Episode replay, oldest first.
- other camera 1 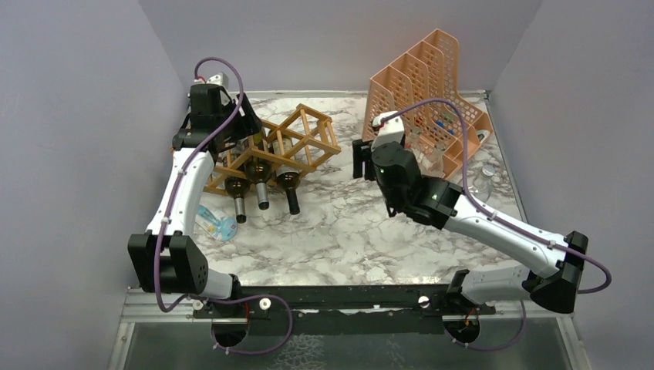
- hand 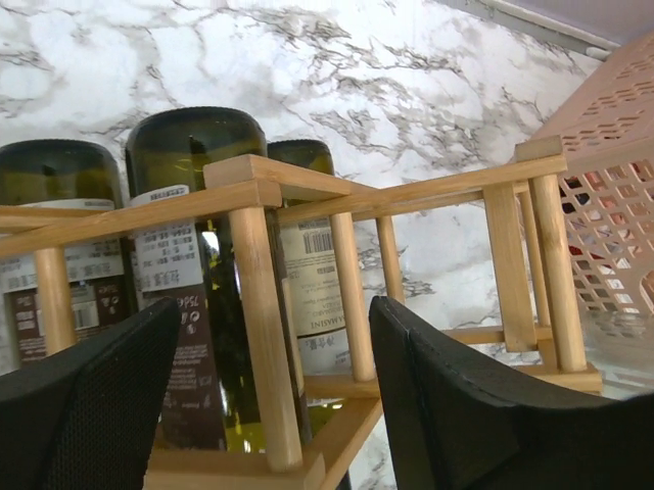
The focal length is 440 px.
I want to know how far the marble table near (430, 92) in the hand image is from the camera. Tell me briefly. Approximately 0.494 m.
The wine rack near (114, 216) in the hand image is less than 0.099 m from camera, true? nope
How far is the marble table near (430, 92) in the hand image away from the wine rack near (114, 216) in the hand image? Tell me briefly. Around 0.411 m, point to point.
